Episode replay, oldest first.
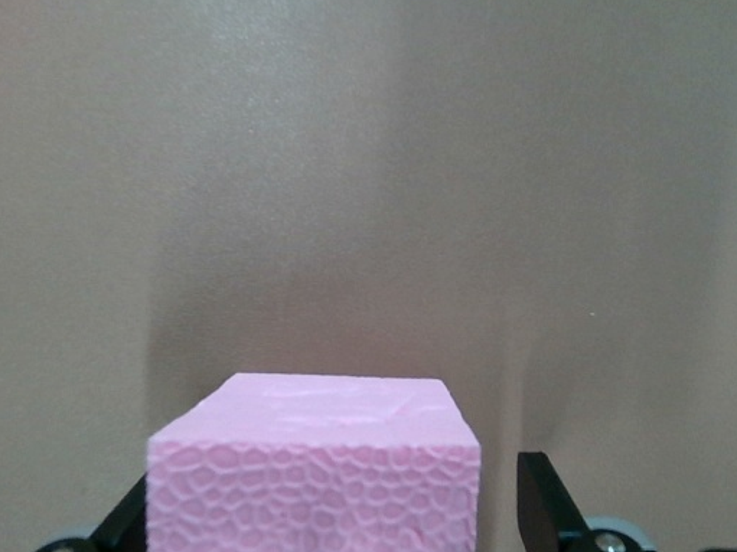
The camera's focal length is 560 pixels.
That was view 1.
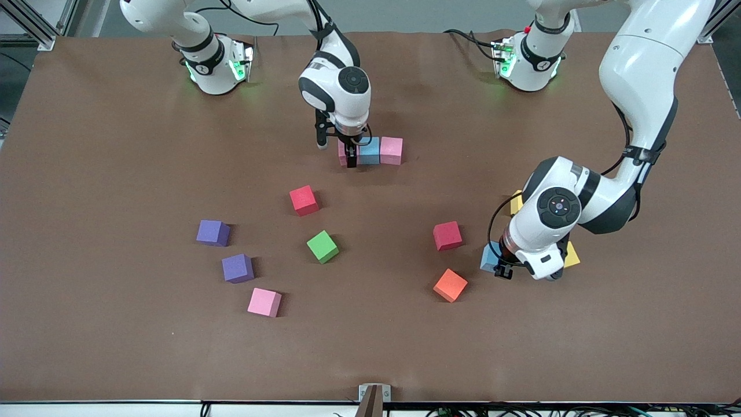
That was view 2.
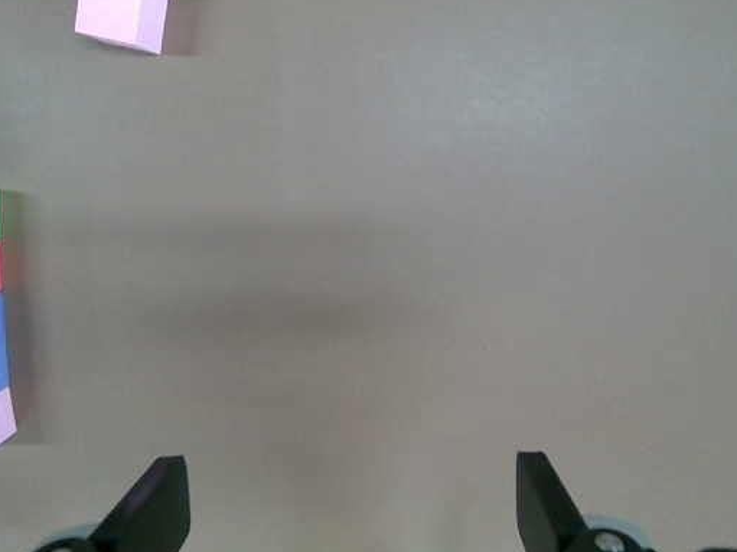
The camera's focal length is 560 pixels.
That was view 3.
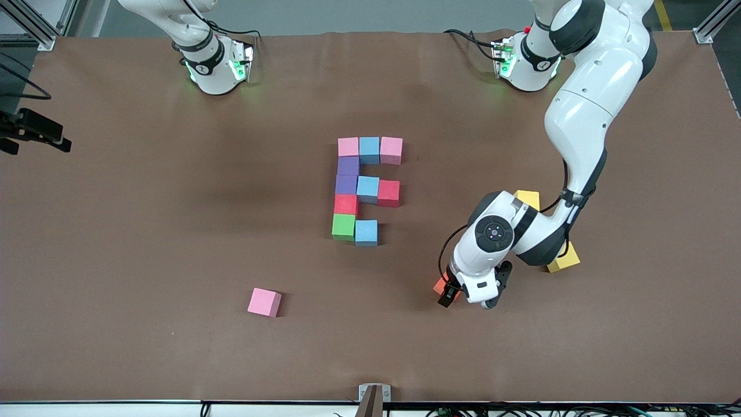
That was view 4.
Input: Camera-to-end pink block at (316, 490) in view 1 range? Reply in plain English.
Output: Somewhere near 10.0 centimeters.
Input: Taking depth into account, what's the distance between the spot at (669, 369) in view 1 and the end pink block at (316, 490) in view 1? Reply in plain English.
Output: Roughly 11.7 centimeters in a straight line.
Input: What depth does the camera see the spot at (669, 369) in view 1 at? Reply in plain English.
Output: Roughly 16.2 centimeters.
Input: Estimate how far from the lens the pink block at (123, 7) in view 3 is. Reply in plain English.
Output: That's 52.8 centimeters.
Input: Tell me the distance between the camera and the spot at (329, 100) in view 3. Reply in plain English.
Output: Roughly 59.2 centimeters.
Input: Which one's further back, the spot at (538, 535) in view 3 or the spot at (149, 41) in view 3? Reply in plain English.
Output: That would be the spot at (149, 41) in view 3.
